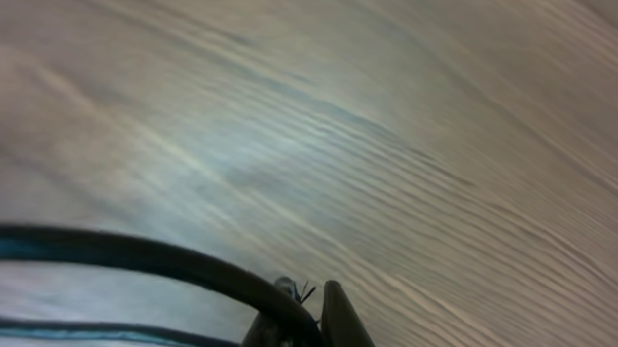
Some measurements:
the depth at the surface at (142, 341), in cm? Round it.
Roughly 34 cm.
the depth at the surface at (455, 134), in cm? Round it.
Roughly 38 cm.
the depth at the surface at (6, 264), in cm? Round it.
Roughly 32 cm.
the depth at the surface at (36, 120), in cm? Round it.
Roughly 33 cm.
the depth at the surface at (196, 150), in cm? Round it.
Roughly 35 cm.
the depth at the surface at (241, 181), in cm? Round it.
Roughly 35 cm.
